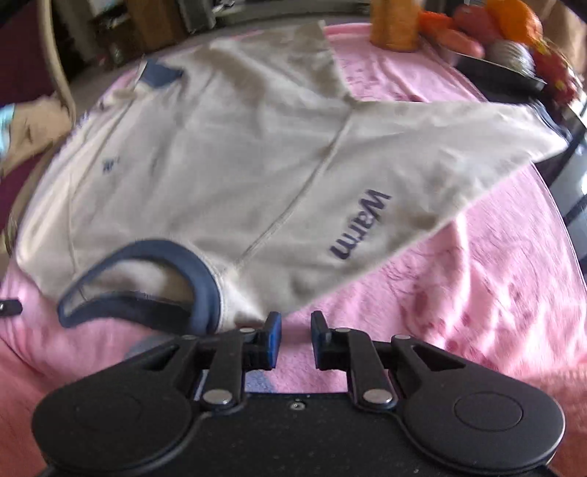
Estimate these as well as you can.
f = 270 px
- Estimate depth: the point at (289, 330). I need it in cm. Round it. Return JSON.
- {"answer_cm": 16}
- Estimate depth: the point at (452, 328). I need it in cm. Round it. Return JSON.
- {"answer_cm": 15}
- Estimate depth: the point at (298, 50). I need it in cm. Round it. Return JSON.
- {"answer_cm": 34}
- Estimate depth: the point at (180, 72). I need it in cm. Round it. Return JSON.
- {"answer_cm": 35}
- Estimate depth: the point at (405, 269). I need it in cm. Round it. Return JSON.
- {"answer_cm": 18}
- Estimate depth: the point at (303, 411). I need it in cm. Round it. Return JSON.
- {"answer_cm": 5}
